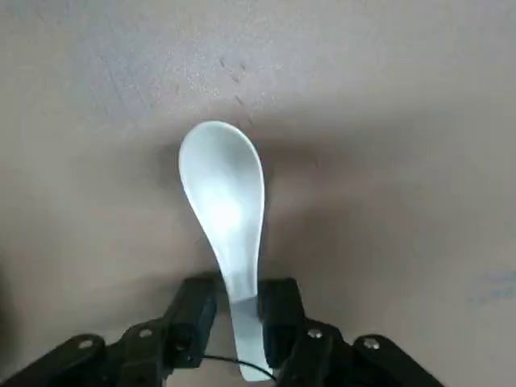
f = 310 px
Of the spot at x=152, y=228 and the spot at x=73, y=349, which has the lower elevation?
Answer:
spot at x=152, y=228
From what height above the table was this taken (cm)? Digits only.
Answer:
14.6
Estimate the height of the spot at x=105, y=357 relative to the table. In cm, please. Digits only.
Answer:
6.9
